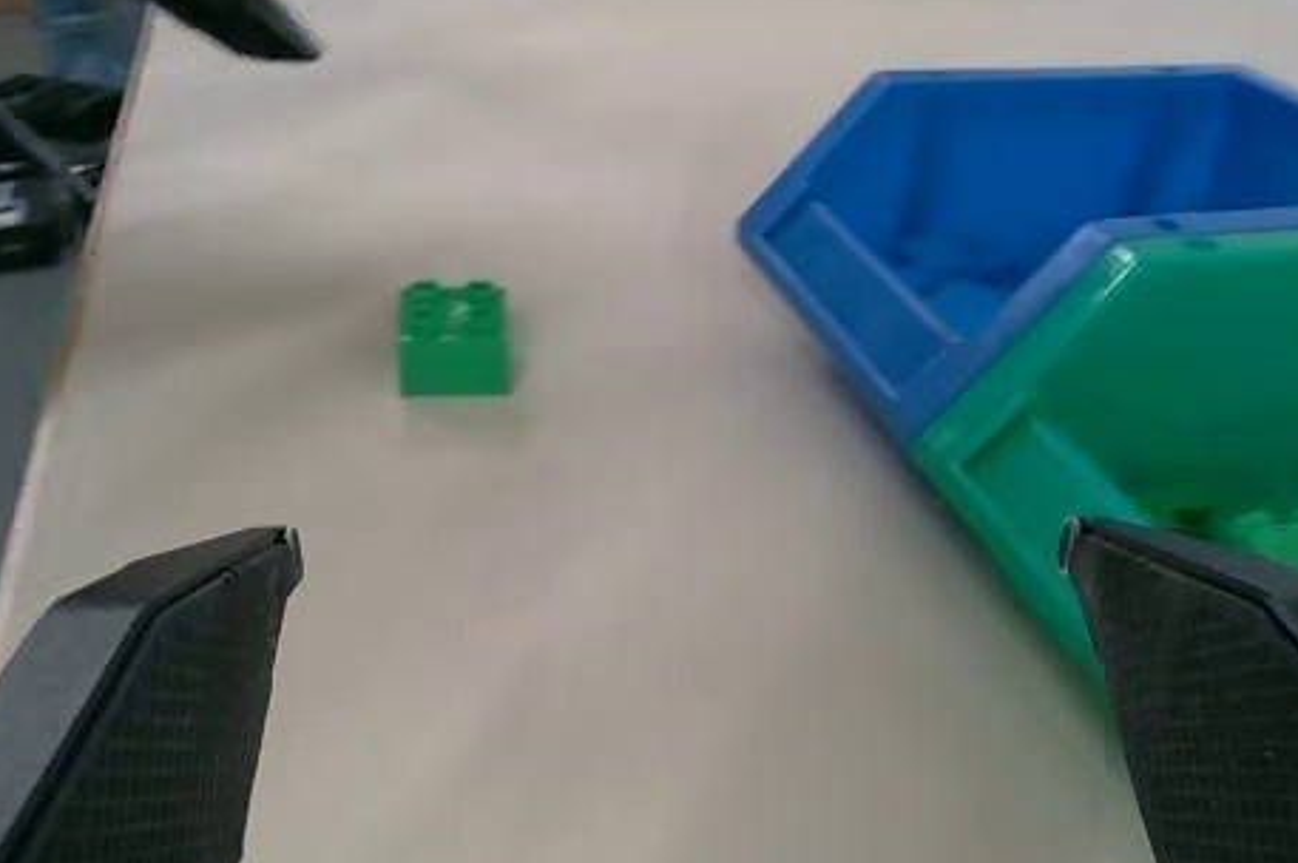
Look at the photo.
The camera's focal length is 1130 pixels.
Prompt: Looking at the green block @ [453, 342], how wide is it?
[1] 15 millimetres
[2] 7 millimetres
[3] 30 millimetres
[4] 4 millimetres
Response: [3] 30 millimetres

